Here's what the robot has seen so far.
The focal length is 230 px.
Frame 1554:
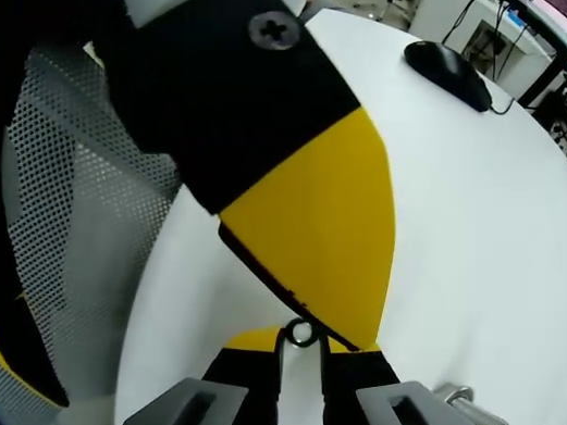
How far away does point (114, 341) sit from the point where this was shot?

12.1 cm

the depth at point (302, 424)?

9.8 cm

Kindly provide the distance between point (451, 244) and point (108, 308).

25.7 cm

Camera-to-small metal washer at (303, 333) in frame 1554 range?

11.8 cm

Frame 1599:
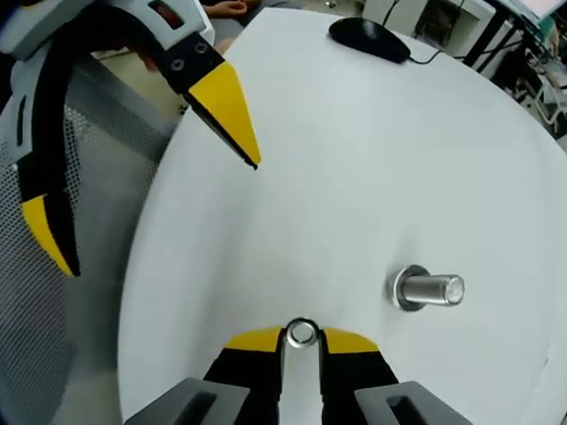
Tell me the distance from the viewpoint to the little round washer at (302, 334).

12.4 cm

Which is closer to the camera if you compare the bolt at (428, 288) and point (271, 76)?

the bolt at (428, 288)

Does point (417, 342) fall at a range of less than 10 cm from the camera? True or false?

false

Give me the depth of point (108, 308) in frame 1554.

12.9 cm

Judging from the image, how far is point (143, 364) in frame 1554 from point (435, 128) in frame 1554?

29.2 cm

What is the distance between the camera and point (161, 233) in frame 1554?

14.1 cm

